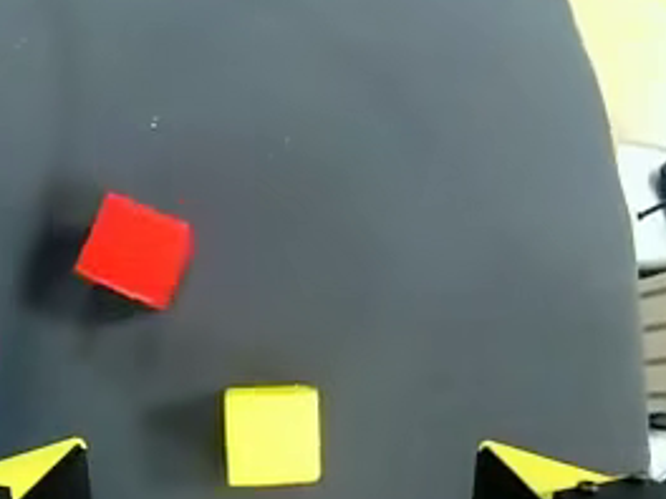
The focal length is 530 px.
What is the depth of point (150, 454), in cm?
18.8
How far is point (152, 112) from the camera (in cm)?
21.6
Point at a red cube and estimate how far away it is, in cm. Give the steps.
Pixel: (134, 255)
Endpoints: (92, 231), (182, 270)
Apparent size = √((182 - 92)² + (270 - 231)²) = 98 px
True size ≈ 3.4 cm
Depth = focal length × true size / apparent size = 530 × 3.4 / 98 = 18.4 cm
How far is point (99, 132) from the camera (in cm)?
21.2
